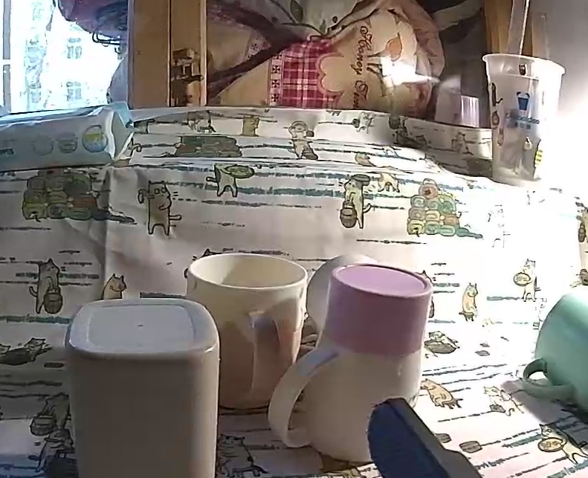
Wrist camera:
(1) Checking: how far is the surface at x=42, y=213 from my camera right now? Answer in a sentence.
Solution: The surface at x=42, y=213 has a depth from the camera of 38.4 cm.
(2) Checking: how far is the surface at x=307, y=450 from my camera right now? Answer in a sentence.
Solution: The surface at x=307, y=450 has a depth from the camera of 26.2 cm.
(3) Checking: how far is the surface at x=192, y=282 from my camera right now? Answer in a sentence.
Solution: The surface at x=192, y=282 has a depth from the camera of 28.5 cm.
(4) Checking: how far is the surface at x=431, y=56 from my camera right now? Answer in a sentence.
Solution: The surface at x=431, y=56 has a depth from the camera of 77.9 cm.
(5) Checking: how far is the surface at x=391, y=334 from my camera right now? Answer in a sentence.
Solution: The surface at x=391, y=334 has a depth from the camera of 24.6 cm.
